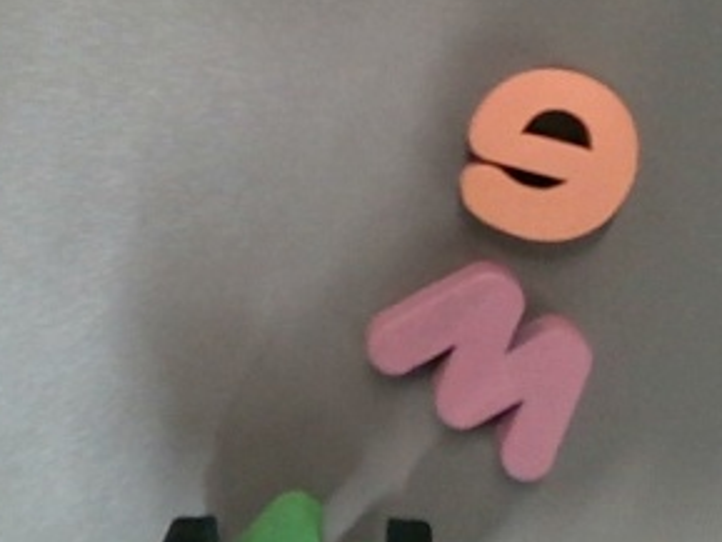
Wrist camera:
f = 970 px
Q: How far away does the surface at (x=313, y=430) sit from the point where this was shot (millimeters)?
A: 164 mm
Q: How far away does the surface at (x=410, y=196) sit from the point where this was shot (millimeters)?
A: 153 mm
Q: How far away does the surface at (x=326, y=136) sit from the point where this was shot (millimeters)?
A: 151 mm
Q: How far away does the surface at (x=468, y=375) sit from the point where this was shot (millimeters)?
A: 154 mm
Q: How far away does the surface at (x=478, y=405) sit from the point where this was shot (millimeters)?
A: 155 mm
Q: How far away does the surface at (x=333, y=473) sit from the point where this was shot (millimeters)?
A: 166 mm
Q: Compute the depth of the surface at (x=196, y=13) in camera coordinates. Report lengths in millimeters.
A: 147 mm
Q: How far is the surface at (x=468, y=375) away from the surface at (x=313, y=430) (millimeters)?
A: 29 mm
